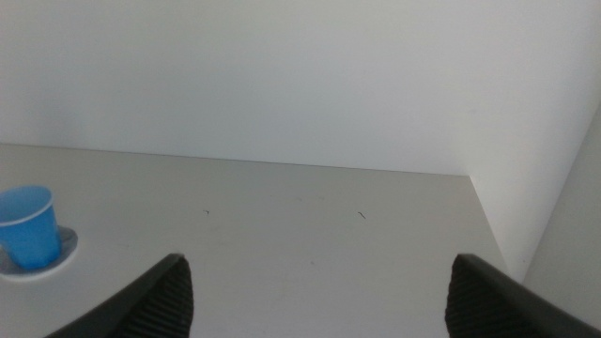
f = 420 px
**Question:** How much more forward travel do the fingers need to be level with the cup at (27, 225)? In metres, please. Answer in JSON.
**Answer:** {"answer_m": 0.285}

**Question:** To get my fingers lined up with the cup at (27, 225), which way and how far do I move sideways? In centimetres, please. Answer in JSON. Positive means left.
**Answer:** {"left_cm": 28.5}

